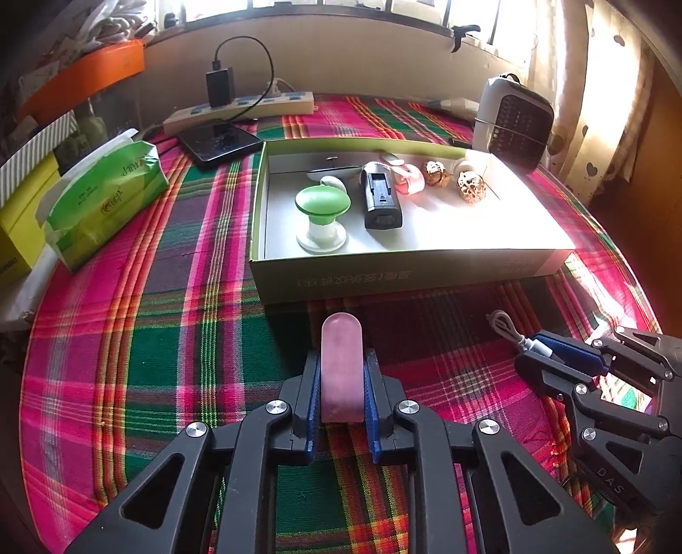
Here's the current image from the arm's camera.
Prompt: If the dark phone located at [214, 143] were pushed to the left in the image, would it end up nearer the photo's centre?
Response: no

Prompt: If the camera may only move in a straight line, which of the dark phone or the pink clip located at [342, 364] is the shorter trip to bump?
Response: the pink clip

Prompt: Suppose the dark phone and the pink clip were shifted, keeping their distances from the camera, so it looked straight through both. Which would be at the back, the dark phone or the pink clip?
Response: the dark phone

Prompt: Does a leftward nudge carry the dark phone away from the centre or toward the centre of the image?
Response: away from the centre

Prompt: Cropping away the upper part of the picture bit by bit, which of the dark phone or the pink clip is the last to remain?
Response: the pink clip

